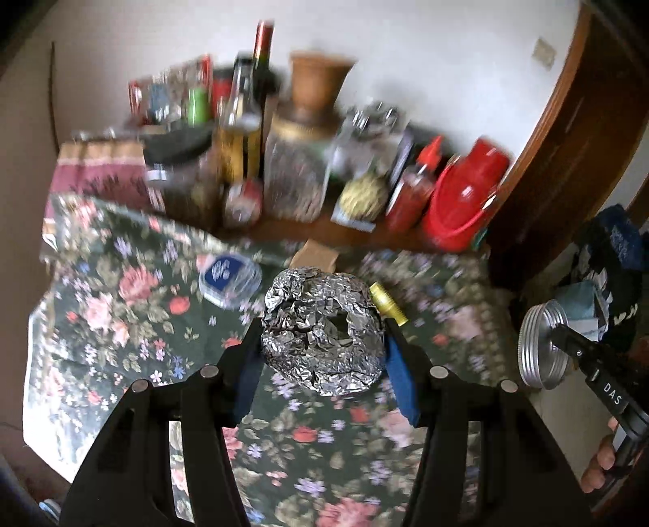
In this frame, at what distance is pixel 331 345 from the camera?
90 millimetres

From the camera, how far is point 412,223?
399mm

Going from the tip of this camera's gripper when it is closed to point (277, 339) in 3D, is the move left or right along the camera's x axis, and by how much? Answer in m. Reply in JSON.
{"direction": "left", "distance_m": 0.018}

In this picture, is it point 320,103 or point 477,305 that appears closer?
point 320,103

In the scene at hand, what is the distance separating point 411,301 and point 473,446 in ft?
0.732

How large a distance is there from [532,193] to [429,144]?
143.4cm

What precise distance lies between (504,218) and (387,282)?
5.256 ft

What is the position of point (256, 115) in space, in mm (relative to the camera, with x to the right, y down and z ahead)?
(-106, -227, 330)

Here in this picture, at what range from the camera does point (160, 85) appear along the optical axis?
0.380 m

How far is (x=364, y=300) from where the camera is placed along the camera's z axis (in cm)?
10.5

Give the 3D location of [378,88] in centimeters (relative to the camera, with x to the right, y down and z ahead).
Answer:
(12.6, -40.6, 47.8)

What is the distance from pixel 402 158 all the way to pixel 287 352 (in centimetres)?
38.5

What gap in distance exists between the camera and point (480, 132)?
0.544 metres

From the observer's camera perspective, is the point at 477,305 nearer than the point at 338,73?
No

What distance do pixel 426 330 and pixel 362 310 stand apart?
0.243m

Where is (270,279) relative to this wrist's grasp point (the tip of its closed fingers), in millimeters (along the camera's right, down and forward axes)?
(-69, -11, 180)

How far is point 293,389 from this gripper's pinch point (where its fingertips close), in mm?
147

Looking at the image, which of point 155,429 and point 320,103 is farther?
point 320,103

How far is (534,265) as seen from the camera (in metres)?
1.196

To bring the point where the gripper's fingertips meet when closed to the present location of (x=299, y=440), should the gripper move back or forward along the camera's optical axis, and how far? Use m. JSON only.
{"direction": "forward", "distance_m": 0.070}

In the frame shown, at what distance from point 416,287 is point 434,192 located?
152mm

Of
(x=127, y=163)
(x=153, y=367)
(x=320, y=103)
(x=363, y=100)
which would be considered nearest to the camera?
(x=153, y=367)

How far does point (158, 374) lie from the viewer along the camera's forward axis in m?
0.209

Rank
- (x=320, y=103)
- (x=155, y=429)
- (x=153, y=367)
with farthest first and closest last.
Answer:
(x=320, y=103), (x=153, y=367), (x=155, y=429)

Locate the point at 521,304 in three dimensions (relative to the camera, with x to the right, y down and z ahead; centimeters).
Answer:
(125.0, 27.4, 120.2)

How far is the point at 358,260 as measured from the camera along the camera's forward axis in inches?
13.47

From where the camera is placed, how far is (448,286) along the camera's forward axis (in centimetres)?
35.3
